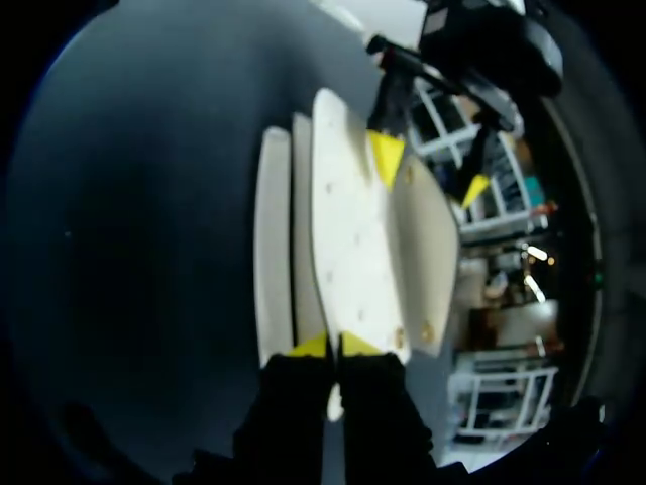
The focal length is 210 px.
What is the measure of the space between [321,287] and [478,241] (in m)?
3.106

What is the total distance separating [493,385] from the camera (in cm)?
213.6

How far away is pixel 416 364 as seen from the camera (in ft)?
0.891

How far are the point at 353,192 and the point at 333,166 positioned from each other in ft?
0.071

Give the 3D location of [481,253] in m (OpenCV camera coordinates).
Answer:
(2.102, 0.026, 2.504)

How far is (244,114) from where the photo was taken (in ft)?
0.460

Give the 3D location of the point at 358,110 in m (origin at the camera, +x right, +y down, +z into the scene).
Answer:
(0.042, -0.224, 0.289)

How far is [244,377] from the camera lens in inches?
4.27

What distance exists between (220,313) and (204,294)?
15mm

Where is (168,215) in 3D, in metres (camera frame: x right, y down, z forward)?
(-0.092, -0.020, 0.094)

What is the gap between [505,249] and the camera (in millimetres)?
2257

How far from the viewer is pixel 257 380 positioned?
11.4 centimetres

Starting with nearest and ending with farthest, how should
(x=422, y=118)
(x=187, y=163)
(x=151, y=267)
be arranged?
(x=151, y=267) < (x=187, y=163) < (x=422, y=118)

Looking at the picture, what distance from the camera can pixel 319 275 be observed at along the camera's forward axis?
3.77 inches

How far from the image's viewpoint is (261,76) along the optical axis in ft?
0.518

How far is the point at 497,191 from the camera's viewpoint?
1.890 m

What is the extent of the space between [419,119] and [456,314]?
348.1cm

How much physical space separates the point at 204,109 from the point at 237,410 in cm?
20.9

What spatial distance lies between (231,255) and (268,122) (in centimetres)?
12.0

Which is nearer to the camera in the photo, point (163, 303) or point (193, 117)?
point (163, 303)

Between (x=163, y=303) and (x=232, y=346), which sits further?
(x=232, y=346)

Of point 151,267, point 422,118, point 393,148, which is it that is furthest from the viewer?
point 422,118

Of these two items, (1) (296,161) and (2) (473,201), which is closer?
(1) (296,161)
